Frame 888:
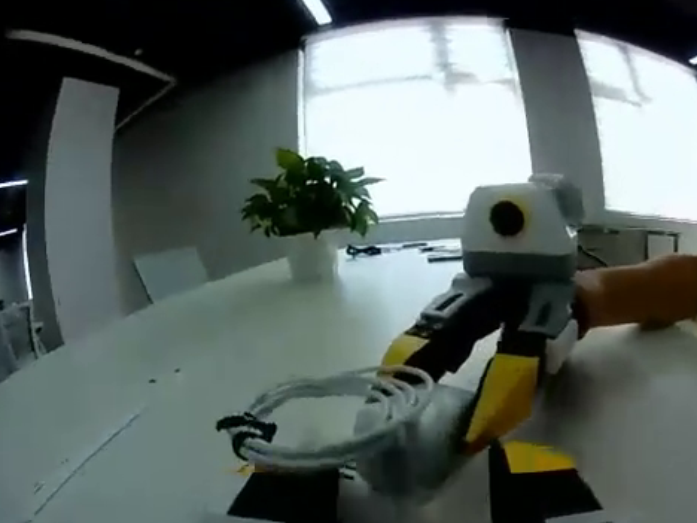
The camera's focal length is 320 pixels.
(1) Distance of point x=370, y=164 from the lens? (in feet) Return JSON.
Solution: {"value_ft": 7.6}
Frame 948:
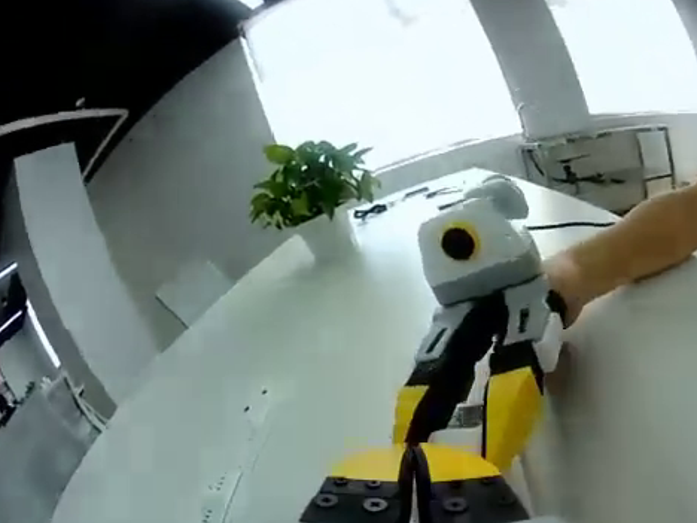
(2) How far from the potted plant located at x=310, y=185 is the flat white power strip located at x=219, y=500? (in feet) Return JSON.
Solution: {"value_ft": 2.3}
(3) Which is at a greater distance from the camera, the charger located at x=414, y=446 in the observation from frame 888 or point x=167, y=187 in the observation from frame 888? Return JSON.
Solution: {"value": "point x=167, y=187 in the observation from frame 888"}
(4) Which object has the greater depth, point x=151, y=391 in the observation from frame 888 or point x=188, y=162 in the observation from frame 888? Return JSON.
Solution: {"value": "point x=188, y=162 in the observation from frame 888"}
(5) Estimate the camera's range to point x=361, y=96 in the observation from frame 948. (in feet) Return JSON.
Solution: {"value_ft": 7.0}
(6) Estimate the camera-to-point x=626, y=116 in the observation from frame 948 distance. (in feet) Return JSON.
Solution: {"value_ft": 5.1}
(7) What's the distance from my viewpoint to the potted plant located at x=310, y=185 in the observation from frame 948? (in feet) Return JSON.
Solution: {"value_ft": 2.6}
